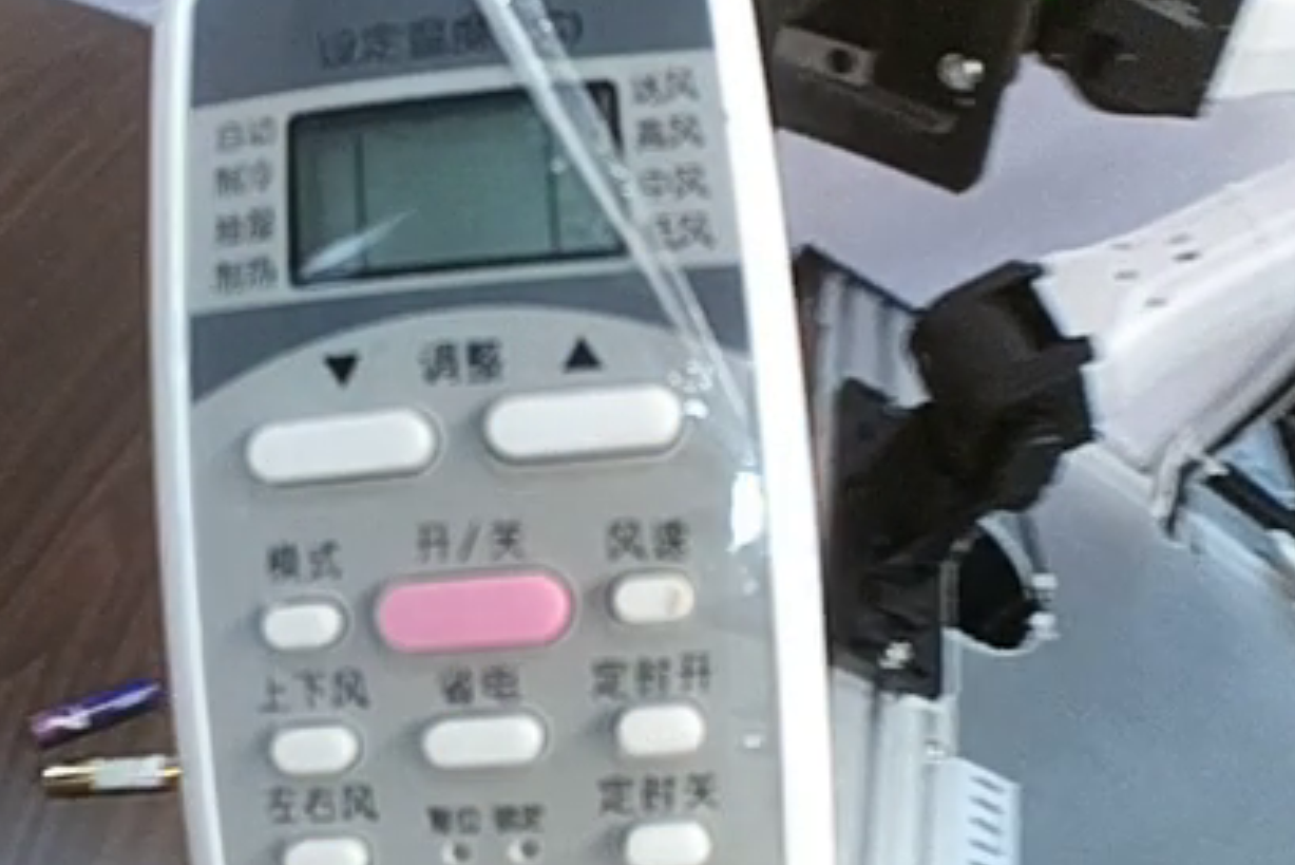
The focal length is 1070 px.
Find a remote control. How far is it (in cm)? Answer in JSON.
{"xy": [489, 562], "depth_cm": 8.0}
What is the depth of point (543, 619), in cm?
7.9
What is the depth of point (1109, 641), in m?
0.55
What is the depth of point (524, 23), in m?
0.08
